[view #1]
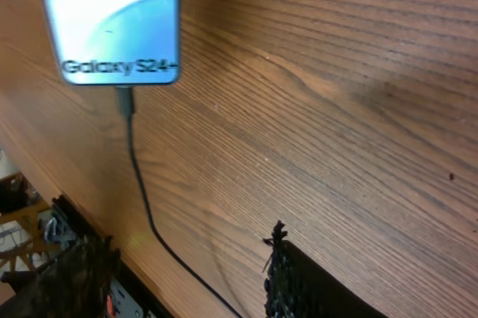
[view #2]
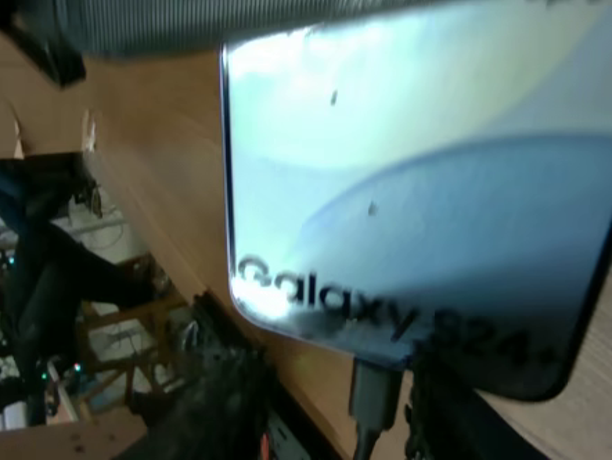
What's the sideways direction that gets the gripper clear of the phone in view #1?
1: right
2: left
1
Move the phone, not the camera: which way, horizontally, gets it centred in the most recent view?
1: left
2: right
1
